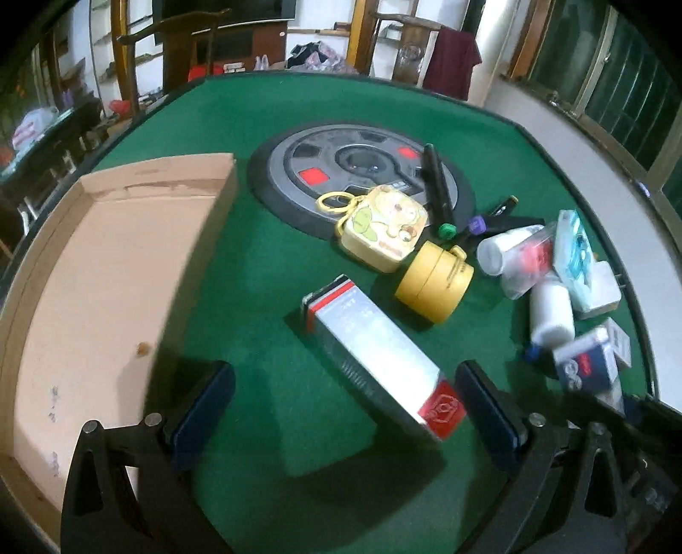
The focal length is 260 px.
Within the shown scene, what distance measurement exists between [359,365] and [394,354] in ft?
0.052

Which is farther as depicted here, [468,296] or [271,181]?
[271,181]

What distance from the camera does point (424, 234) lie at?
0.627ft

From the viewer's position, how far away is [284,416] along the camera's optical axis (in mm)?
120

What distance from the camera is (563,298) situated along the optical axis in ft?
0.441

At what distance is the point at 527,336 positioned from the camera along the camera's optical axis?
0.158 m

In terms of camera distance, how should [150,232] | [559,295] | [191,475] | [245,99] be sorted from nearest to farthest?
[191,475]
[559,295]
[150,232]
[245,99]

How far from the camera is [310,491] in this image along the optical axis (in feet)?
0.330

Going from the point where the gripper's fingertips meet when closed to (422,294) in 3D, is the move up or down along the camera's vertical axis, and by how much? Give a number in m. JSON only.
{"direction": "up", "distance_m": 0.033}

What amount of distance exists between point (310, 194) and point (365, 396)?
0.519 ft

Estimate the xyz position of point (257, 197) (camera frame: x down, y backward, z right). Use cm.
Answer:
(-7.6, -19.8, -6.8)

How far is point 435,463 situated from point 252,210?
0.690 feet

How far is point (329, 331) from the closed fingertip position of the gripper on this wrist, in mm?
23

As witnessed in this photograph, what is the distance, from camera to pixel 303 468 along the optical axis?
0.351 ft

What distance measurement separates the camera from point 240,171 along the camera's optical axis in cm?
21.6

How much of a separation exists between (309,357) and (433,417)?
2.81 inches

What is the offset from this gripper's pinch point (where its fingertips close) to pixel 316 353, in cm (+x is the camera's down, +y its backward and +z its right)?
(-0.1, -0.9, -1.2)

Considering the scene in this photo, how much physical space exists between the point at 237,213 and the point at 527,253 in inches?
8.62

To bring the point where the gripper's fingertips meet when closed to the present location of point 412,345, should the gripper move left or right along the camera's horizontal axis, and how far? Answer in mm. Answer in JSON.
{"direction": "right", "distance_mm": 33}

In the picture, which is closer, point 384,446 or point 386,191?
point 384,446

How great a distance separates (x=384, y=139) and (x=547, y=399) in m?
0.310

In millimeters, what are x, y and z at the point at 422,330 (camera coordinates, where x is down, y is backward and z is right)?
(24, -153, 50)

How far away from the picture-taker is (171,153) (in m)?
0.234

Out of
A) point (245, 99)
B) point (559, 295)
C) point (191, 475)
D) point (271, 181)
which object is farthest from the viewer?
point (245, 99)

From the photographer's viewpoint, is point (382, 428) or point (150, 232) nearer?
point (382, 428)

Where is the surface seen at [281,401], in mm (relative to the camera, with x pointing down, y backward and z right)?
(57, -124, -30)

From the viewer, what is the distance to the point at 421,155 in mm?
265
